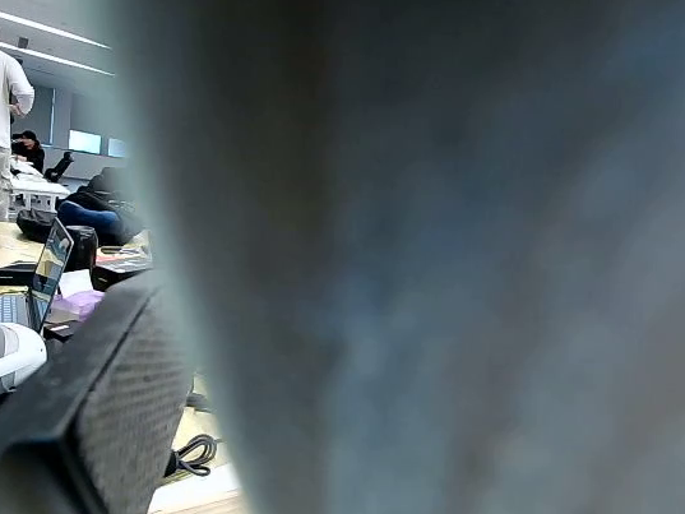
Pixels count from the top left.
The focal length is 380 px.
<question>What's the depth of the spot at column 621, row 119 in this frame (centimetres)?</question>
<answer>around 6.4 cm</answer>
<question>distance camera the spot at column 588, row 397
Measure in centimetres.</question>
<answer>around 7.0 cm</answer>
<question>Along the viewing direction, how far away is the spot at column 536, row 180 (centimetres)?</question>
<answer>around 6.6 cm</answer>
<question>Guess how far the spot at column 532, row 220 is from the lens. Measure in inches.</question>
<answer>around 2.6 in</answer>
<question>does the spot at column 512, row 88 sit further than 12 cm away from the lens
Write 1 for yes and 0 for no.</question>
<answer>0</answer>
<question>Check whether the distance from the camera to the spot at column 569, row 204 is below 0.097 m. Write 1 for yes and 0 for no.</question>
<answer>1</answer>
